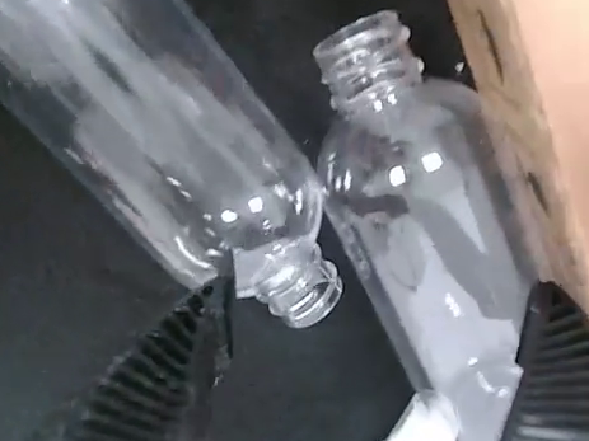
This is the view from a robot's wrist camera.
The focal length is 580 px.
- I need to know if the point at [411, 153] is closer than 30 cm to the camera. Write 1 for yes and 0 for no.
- 1
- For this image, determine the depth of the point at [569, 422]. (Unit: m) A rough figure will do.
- 0.09 m
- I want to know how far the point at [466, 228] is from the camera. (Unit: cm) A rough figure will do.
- 12 cm
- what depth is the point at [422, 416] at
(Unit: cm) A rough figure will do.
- 18 cm
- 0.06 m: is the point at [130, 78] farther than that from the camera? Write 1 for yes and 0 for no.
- 1
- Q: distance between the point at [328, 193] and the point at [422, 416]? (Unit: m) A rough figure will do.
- 0.09 m
